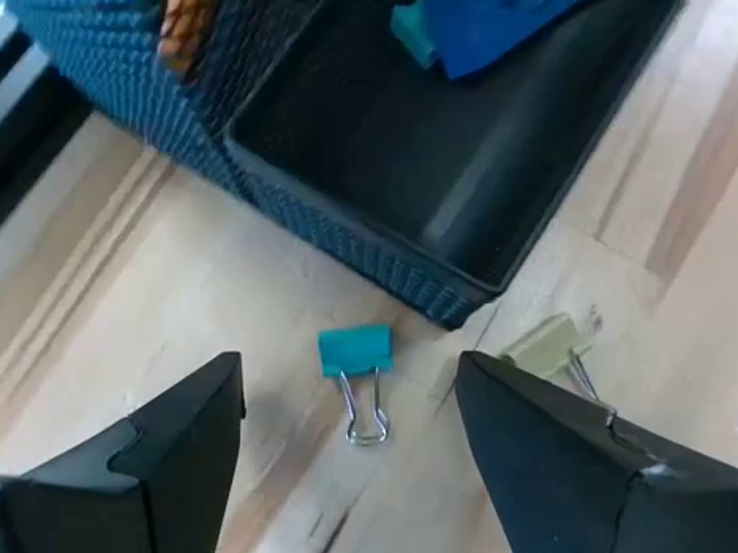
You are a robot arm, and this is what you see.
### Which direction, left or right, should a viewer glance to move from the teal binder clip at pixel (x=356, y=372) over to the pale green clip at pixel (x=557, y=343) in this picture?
right

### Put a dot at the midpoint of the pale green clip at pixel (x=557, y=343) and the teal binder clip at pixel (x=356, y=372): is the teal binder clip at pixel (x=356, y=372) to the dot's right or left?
left

